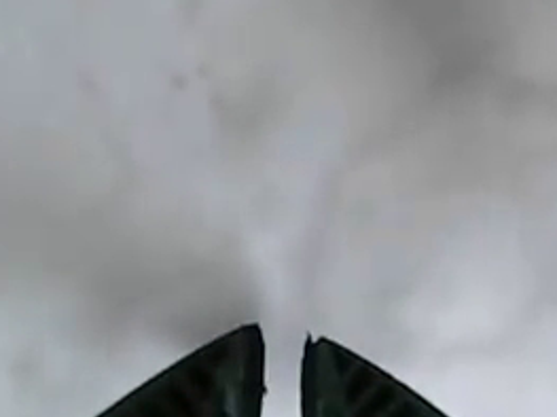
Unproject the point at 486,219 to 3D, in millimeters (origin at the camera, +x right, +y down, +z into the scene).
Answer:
(28, 1, 128)

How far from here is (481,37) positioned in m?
0.12

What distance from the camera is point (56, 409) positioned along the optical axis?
0.14 meters

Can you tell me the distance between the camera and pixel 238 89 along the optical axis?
0.12 m

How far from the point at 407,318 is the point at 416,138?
25mm

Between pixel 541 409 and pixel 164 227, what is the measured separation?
60 millimetres

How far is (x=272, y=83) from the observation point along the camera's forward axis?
123 millimetres

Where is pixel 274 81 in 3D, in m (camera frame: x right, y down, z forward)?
(0.000, -0.016, 0.123)

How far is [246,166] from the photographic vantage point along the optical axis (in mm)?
126

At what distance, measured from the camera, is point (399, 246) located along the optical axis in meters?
0.13

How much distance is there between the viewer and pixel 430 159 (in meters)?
0.12

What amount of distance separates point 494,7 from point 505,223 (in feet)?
0.09

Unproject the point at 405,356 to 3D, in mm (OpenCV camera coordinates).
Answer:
(18, 21, 133)

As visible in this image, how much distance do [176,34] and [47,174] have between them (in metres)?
0.03

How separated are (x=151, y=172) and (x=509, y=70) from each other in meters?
0.05

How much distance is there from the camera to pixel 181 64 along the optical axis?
0.12 m

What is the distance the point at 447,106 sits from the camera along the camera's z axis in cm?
12.4

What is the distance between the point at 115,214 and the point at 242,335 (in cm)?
2.3
